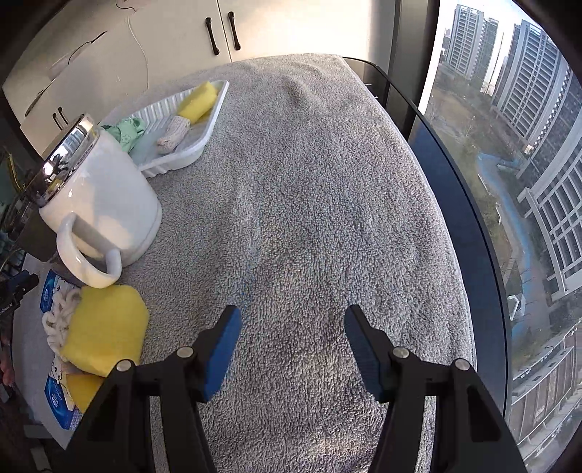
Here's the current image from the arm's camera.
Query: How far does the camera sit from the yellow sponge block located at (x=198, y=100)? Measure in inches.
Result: 8.3 in
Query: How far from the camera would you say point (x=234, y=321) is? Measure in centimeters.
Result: 10.6 cm
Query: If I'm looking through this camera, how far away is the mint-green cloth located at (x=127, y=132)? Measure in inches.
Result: 8.1 in
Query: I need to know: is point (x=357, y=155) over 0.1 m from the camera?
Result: Yep
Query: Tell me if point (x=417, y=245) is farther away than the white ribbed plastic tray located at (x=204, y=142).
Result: Nope
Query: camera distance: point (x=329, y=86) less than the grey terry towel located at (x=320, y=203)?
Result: Nope
